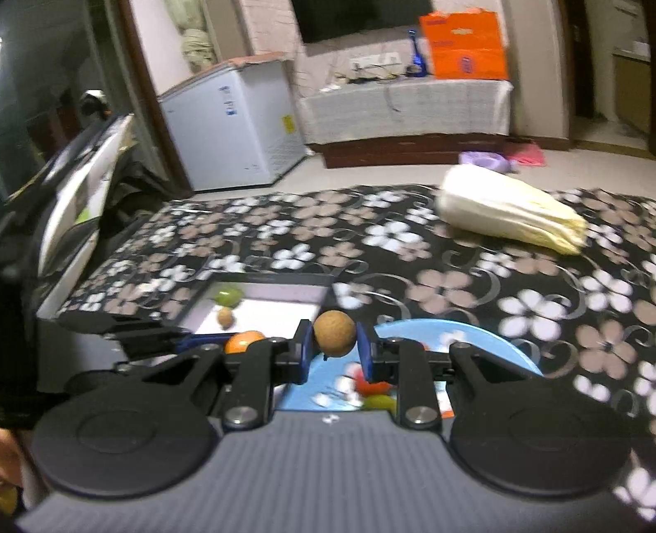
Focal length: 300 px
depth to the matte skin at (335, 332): 13.3 centimeters.
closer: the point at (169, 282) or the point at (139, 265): The point at (169, 282).
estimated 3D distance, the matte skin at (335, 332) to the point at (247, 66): 192.6 centimeters.
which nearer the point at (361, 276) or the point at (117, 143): The point at (361, 276).
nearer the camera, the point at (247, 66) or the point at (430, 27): The point at (430, 27).
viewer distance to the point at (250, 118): 167.1 centimeters.
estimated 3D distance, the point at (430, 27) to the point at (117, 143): 157.5 centimeters.
